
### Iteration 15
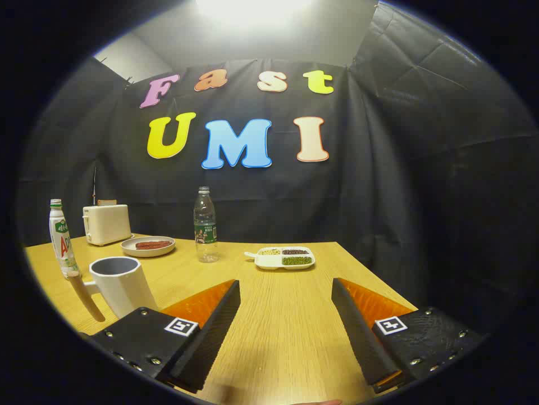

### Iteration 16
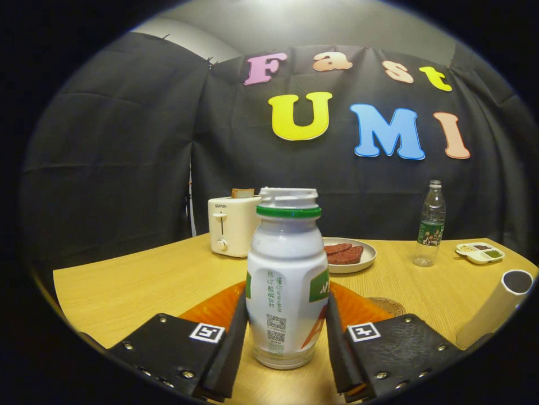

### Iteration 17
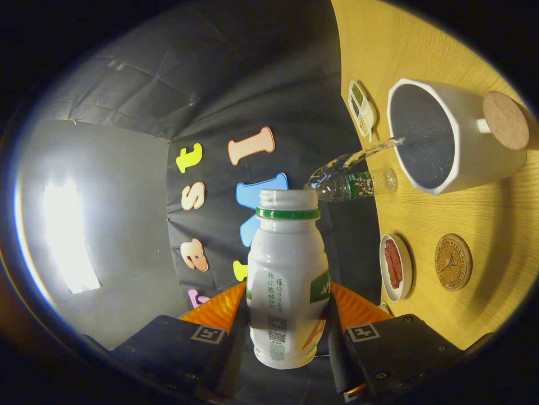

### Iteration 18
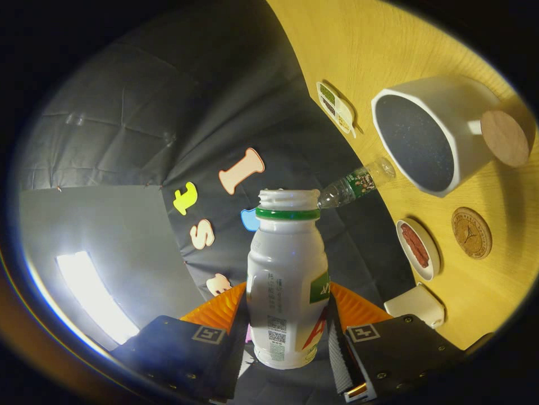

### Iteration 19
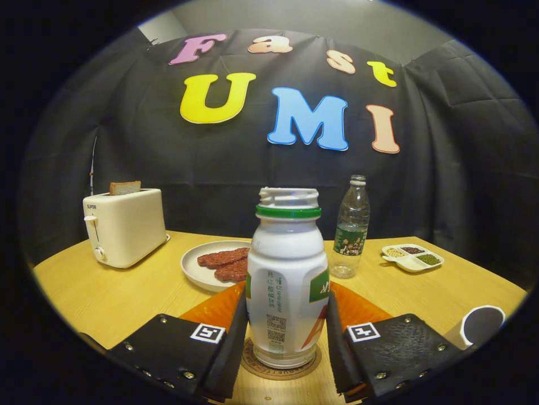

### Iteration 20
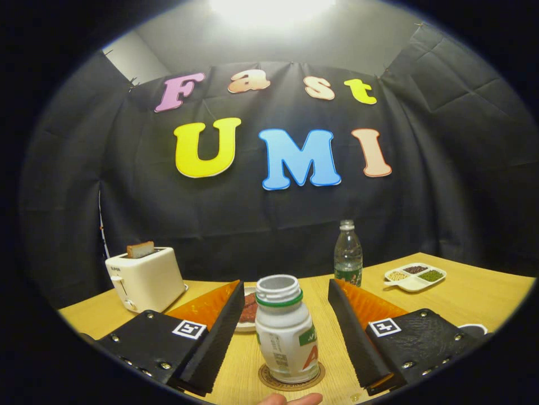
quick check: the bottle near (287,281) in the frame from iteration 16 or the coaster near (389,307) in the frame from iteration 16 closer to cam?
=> the bottle
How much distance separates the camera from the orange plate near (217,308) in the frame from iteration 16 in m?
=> about 0.091m
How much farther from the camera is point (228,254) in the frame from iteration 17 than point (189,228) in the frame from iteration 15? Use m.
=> 0.135m
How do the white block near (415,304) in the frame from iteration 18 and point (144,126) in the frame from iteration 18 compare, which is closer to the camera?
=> the white block near (415,304) in the frame from iteration 18
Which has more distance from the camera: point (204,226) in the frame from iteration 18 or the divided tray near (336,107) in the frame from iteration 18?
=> point (204,226) in the frame from iteration 18
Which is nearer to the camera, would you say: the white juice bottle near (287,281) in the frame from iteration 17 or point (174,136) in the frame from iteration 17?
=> the white juice bottle near (287,281) in the frame from iteration 17
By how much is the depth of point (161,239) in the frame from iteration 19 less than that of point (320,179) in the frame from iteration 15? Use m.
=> 0.460m
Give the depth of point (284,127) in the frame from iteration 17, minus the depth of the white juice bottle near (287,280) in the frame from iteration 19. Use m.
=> 0.778m
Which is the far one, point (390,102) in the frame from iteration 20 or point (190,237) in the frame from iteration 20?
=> point (390,102) in the frame from iteration 20
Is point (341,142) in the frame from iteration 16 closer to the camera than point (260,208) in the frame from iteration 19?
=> no
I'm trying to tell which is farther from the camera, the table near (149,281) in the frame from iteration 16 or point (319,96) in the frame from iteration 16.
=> point (319,96) in the frame from iteration 16
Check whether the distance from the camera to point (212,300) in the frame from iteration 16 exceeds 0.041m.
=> yes
